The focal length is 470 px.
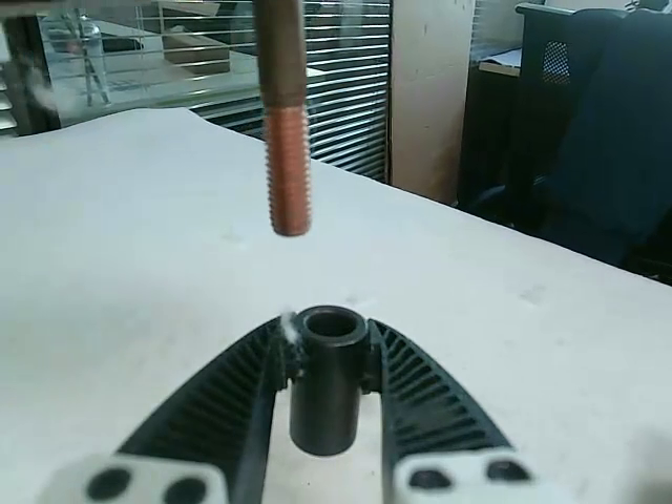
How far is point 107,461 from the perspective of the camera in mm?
74

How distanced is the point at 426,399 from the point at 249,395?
3.7 cm

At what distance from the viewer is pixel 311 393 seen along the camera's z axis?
129mm

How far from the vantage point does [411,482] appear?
7.4 centimetres

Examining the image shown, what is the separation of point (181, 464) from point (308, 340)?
5.2 centimetres

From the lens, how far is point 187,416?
9.1 centimetres

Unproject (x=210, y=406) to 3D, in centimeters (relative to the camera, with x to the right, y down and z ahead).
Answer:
(-2.6, 3.0, 9.3)

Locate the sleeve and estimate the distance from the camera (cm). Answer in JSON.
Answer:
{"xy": [328, 382], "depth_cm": 12.7}

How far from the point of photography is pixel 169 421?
8.9 cm

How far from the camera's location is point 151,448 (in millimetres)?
81

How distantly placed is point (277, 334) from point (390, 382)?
3.5cm

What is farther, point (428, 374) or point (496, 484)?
point (428, 374)

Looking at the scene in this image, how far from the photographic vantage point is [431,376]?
10.6 centimetres

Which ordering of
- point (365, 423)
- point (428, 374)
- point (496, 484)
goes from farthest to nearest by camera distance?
point (365, 423)
point (428, 374)
point (496, 484)

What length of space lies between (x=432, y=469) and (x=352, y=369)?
0.052 meters

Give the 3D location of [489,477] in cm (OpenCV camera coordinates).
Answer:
(2.3, 3.6, 7.5)

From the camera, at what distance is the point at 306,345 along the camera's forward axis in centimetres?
12.4

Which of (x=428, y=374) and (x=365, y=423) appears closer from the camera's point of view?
(x=428, y=374)

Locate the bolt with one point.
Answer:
(285,158)
